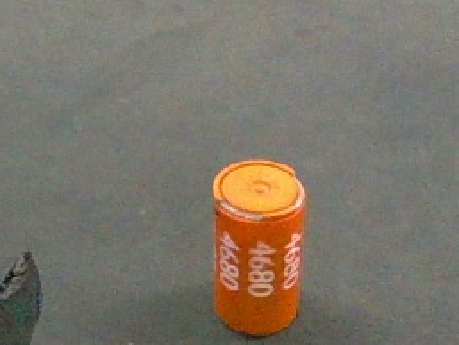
### How far away from the viewer does the orange cap sit? (Unit: m)
0.336 meters

### How much length does the orange cap have? (Unit: m)
0.091 meters

### how wide the orange cap is? (Unit: m)
0.042 meters

